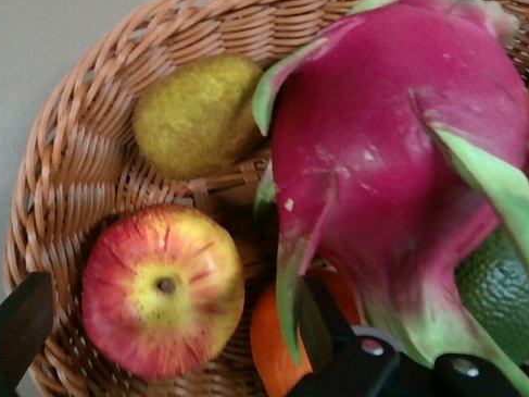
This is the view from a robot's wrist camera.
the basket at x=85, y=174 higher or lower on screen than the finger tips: Higher
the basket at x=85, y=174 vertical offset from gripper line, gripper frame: Up 4.4 cm
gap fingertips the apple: 0.8 cm
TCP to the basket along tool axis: 3.2 cm
